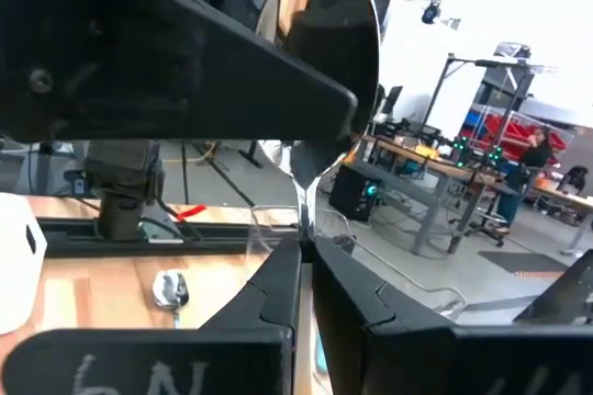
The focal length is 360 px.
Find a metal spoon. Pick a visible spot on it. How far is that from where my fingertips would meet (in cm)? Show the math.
Where the fingertips would meet: pixel (312, 255), depth ≈ 10.9 cm
Metal spoon: pixel (171, 294), depth ≈ 40.7 cm
Ahead = object depth - fingertip depth = 40.7 - 10.9 = 29.8 cm
Right of the fingertips ≈ -13.2 cm
Down from the fingertips ≈ 9.6 cm
Total distance = √(ahead² + right² + down²) = √(29.8² + (-13.2)² + 9.6²) = 34.0 cm
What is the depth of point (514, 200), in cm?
426.3
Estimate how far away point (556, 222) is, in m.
5.839
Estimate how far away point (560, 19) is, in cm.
453.5
